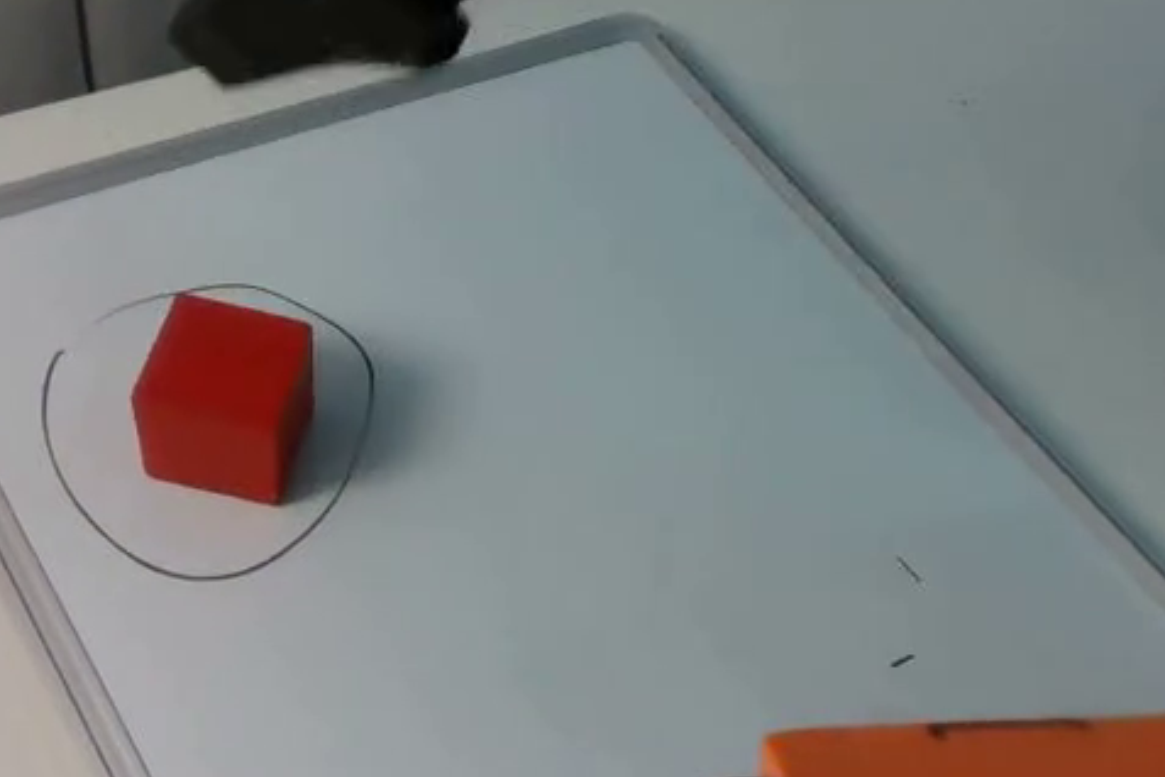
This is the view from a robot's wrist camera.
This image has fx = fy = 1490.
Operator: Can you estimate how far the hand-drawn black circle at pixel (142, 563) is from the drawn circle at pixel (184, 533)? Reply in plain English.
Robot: The hand-drawn black circle at pixel (142, 563) lies at a distance from the drawn circle at pixel (184, 533) of about 18 millimeters.
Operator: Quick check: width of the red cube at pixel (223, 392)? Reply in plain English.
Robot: The red cube at pixel (223, 392) is roughly 64 millimeters across.
